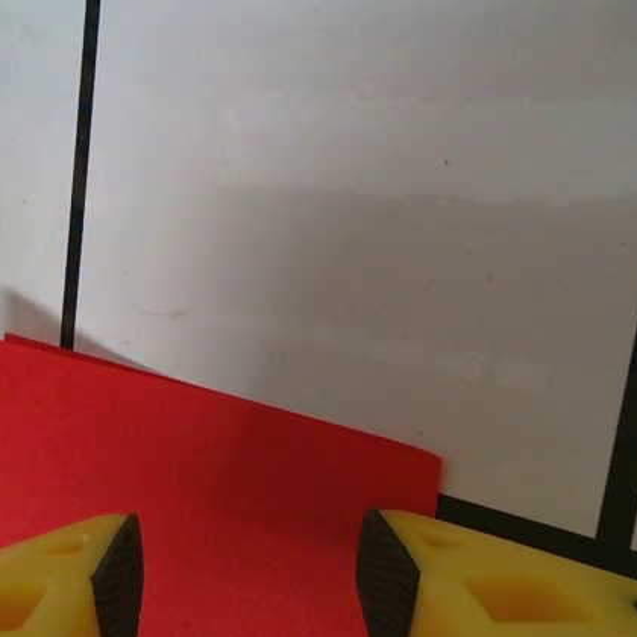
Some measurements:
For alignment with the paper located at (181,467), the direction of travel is left.
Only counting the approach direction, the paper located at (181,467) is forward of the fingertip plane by 0.018 meters.
